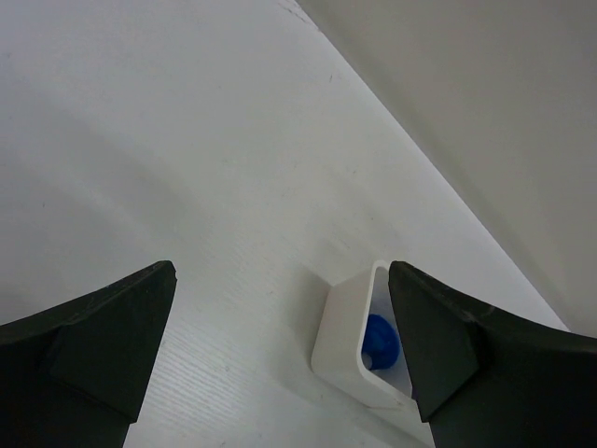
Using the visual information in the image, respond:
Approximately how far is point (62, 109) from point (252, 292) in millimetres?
177

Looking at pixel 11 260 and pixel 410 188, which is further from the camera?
pixel 410 188

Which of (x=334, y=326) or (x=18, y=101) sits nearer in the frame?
(x=18, y=101)

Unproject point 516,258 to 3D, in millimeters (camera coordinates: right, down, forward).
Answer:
(413, 55, 693)

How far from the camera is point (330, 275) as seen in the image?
1.125 feet

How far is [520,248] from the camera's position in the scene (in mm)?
692

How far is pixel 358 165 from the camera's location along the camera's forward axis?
439 mm

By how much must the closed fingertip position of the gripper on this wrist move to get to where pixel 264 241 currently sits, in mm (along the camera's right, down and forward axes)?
(-24, -6, 155)

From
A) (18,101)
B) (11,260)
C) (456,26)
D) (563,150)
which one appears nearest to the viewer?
(11,260)

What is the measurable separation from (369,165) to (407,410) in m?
0.282

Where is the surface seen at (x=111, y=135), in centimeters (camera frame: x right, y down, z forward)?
(-13.0, -6.4, 24.8)

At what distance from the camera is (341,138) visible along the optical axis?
1.423 ft

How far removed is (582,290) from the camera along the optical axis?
72.8 cm

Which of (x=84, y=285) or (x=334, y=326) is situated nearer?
(x=84, y=285)

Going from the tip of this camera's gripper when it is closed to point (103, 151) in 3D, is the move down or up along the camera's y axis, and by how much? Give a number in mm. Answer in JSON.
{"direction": "up", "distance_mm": 68}

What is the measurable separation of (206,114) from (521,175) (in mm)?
521

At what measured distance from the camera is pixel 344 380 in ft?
0.882

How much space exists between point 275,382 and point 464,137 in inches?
19.19

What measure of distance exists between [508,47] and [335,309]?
16.30 inches

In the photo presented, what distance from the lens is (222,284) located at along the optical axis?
266mm

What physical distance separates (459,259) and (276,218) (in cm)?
33.4

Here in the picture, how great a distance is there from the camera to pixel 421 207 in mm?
508

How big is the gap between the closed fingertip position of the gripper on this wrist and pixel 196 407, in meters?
0.135

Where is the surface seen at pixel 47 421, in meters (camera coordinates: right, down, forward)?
(-0.052, 0.039, 0.074)

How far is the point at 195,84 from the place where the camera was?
31.3cm

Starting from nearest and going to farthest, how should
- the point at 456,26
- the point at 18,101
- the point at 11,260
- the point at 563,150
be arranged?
the point at 11,260, the point at 18,101, the point at 456,26, the point at 563,150

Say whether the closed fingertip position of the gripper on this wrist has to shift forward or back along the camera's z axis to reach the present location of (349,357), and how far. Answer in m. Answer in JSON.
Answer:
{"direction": "forward", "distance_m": 0.100}
